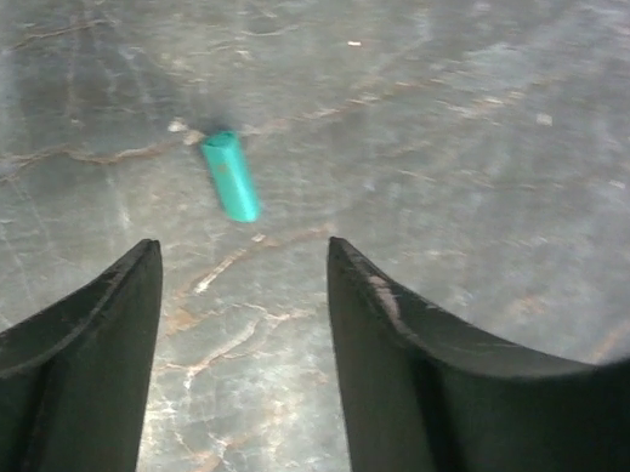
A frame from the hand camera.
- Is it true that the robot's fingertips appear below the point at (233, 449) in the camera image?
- No.
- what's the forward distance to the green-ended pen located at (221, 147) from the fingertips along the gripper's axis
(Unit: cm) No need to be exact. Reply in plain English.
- The gripper's remaining advance to be level with the green-ended pen located at (221, 147) is 4 centimeters.
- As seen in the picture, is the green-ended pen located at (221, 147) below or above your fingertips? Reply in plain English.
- In the picture, the green-ended pen located at (221, 147) is above the fingertips.
